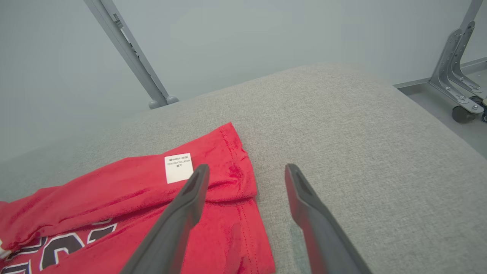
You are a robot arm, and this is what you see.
1. To grasp the white care label located at column 178, row 163, what opening width is needed? Use a full sentence.
Edge to edge, the white care label located at column 178, row 163 spans 2.8 cm.
2. Tell me the distance from the viewpoint to the red garment located at column 122, row 194. Use a full sentence.
From the lens, the red garment located at column 122, row 194 is about 19.0 cm away.
3. Distance of the white care label located at column 178, row 163 from the lens? Use a full sentence.
Measured from the camera, the white care label located at column 178, row 163 is 19.5 cm away.
4. How much distance lies between the red garment located at column 122, row 194 and the white care label located at column 178, row 163, point to point? Use a full sentence.
The vector from the red garment located at column 122, row 194 to the white care label located at column 178, row 163 has a length of 6.5 cm.
